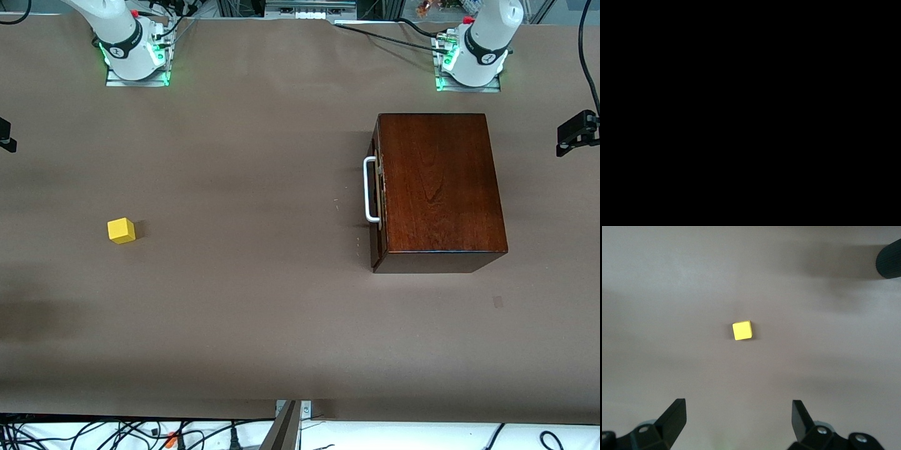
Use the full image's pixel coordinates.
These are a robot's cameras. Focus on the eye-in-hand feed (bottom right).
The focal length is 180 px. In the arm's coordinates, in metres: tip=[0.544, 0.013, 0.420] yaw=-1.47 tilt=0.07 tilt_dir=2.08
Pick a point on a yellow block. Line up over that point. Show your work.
Yellow block: at (742, 330)
Going straight down, the gripper lands at: (756, 338)
Offset right in the picture: about -0.039 m
Offset up in the picture: about 0.030 m
Picture right, in the arm's axes = (cos(yaw), sin(yaw)) = (cos(-1.47), sin(-1.47)) = (0.101, -0.995)
Picture up, in the arm's axes = (-sin(yaw), cos(yaw)) = (0.995, 0.101)
Move = offset right * picture right + offset up * picture up = -0.039 * (0.101, -0.995) + 0.030 * (0.995, 0.101) = (0.026, 0.042) m
New position = tip + move = (0.544, 0.013) + (0.026, 0.042) = (0.570, 0.055) m
Distance to move = sqrt(0.026^2 + 0.042^2) = 0.049 m
Lined up already (within 0.02 m)? 0.049 >= 0.02, so no
